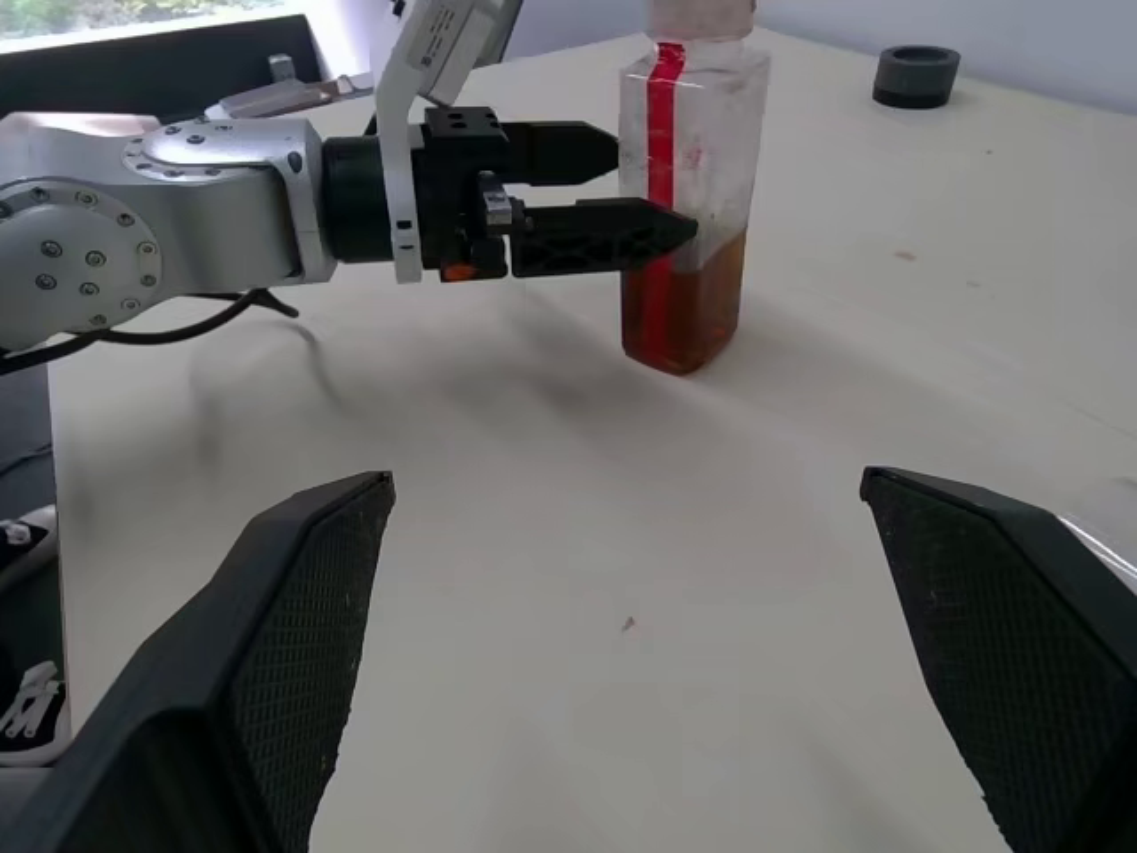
- To slide the bottle located at (693, 98) horizontally in the image until it touches the cap located at (917, 71), which way does the bottle located at (693, 98) move, right or left?
a) left
b) right
- b)
- Starting your eye at the cap located at (917, 71) in the image and moving it to the bottle located at (693, 98), does your gaze move right or left?
a) right
b) left
- b)
- If the camera faces along -z, as in OpenGL, which would have the larger z coordinate, the cap located at (917, 71) or the bottle located at (693, 98)?
a) the cap
b) the bottle
- b)
- With two side-by-side cameras at this spot, which would have the smaller pixel offset between views: the bottle located at (693, 98) or the cap located at (917, 71)?
a) the cap
b) the bottle
- a)
